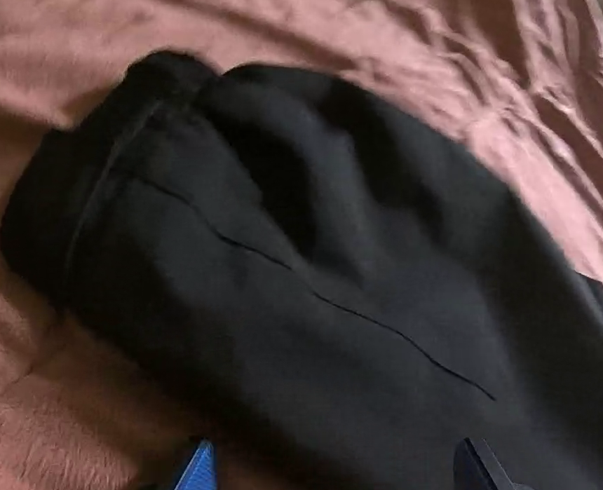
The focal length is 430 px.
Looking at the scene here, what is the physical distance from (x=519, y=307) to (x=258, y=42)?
0.190 meters

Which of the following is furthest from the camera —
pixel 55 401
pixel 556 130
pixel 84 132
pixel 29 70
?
pixel 556 130

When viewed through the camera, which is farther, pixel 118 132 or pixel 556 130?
pixel 556 130

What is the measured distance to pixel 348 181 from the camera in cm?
16.8

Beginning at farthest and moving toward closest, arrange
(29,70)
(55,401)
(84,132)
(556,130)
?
1. (556,130)
2. (29,70)
3. (84,132)
4. (55,401)

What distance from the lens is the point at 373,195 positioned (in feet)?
0.583

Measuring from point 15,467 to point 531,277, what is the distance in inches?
8.68

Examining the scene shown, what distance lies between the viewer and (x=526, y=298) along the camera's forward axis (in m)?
0.185

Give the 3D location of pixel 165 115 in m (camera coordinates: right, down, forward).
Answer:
(-0.046, -0.045, 0.137)

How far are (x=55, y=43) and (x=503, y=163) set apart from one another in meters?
0.278

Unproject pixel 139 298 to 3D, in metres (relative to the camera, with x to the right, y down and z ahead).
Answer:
(-0.043, 0.013, 0.110)

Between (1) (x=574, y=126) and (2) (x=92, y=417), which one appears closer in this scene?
(2) (x=92, y=417)

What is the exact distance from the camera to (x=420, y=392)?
5.35 inches

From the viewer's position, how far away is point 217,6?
22.2 centimetres

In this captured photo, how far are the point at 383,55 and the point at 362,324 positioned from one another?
0.681ft

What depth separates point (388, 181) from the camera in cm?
18.2

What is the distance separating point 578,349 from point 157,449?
193 millimetres

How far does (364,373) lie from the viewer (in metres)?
0.129

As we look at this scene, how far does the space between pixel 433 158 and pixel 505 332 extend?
86mm

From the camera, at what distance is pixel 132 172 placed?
122 mm

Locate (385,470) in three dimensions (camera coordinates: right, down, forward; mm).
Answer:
(25, 67, 116)

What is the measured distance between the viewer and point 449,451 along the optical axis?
129 millimetres

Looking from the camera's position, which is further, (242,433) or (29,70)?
(29,70)
